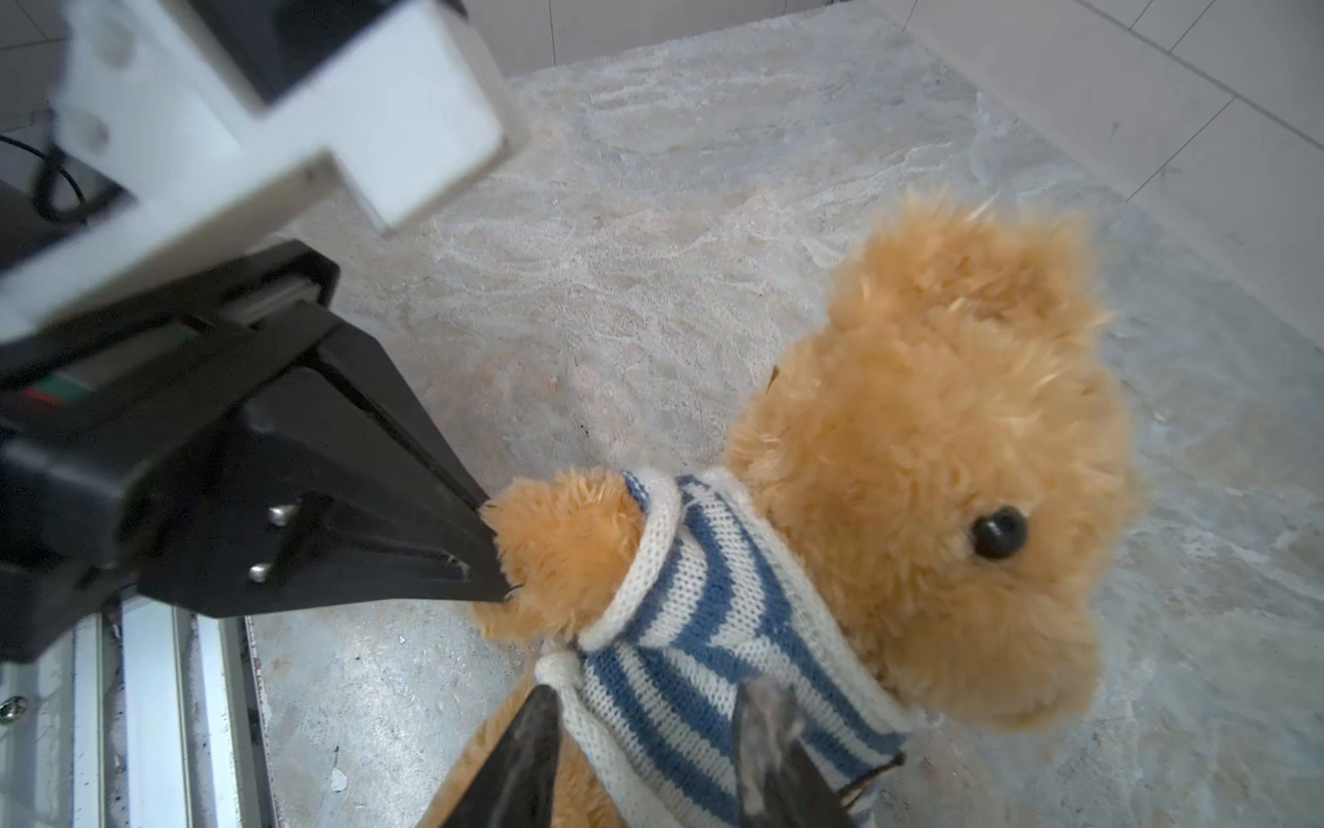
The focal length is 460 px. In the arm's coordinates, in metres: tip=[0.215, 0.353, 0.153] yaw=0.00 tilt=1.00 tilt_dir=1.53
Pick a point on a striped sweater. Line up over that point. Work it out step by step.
Striped sweater: pixel (714, 616)
Spot straight below the gripper: (624, 718)
Offset right in the image ≈ 0.023 m
Offset up in the image ≈ 0.021 m
Image right, in the arm's axes = (cos(yaw), sin(yaw)) = (cos(0.00), sin(0.00)) = (1.000, 0.000)
Image up, in the arm's axes = (-sin(yaw), cos(yaw)) = (0.000, 1.000)
Move = offset right × image right + offset up × image up = 0.023 × (1.000, 0.000) + 0.021 × (0.000, 1.000) = (0.023, 0.021) m
New position = tip + move = (0.215, 0.353) + (0.023, 0.021) = (0.238, 0.374) m
Distance to move = √(0.023² + 0.021²) = 0.031 m
Lined up before the move (within 0.02 m)? 0.031 ≥ 0.02, so no
